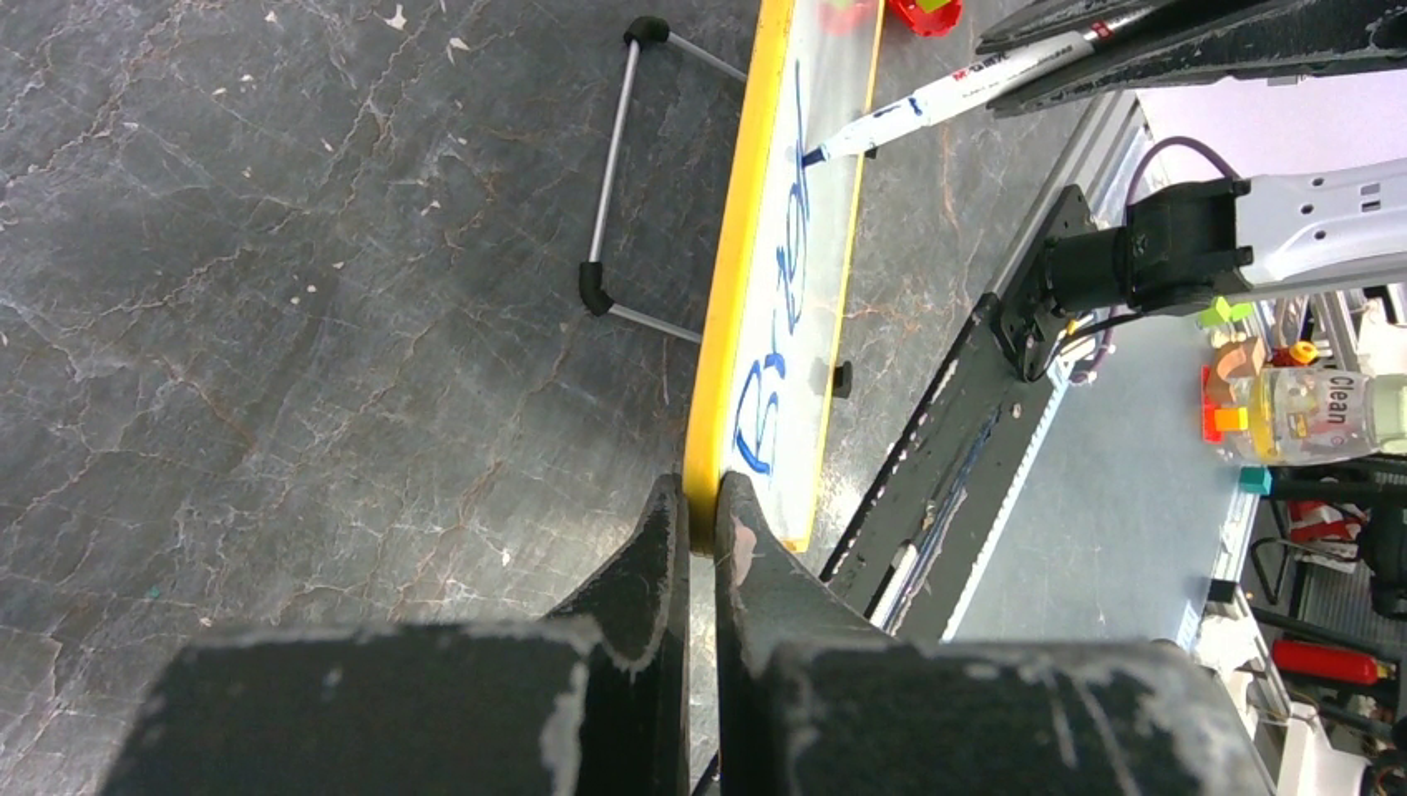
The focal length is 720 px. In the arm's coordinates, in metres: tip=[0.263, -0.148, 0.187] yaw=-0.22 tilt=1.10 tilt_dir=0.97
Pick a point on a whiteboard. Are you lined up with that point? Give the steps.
Whiteboard: pixel (749, 352)
Where the gripper would land, going straight down: (451, 480)
Error right in the image ≈ 0.003 m
Error up in the image ≈ 0.028 m
Image right, in the arm's axes = (cos(yaw), sin(yaw)) = (cos(-0.22), sin(-0.22)) = (0.976, -0.218)
Image up, in the arm's axes = (-sin(yaw), cos(yaw)) = (0.218, 0.976)
Move = error right · image right + error up · image up = 0.003 · (0.976, -0.218) + 0.028 · (0.218, 0.976) = (0.009, 0.027) m
New position = tip + move = (0.263, -0.148) + (0.009, 0.027) = (0.272, -0.121) m
Distance to move = √(0.009² + 0.027²) = 0.028 m
Lined up (within 0.02 m)? 0.028 ≥ 0.02, so no
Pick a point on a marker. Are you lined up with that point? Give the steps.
Marker: pixel (1009, 67)
Where the gripper would land, going straight down: (451, 480)
Error right in the image ≈ 0.075 m
Error up in the image ≈ 0.105 m
Image right, in the arm's axes = (cos(yaw), sin(yaw)) = (cos(-0.22), sin(-0.22)) = (0.976, -0.218)
Image up, in the arm's axes = (-sin(yaw), cos(yaw)) = (0.218, 0.976)
Move = error right · image right + error up · image up = 0.075 · (0.976, -0.218) + 0.105 · (0.218, 0.976) = (0.096, 0.086) m
New position = tip + move = (0.263, -0.148) + (0.096, 0.086) = (0.359, -0.062) m
Distance to move = √(0.096² + 0.086²) = 0.129 m
Lined up (within 0.02 m)? 0.129 ≥ 0.02, so no
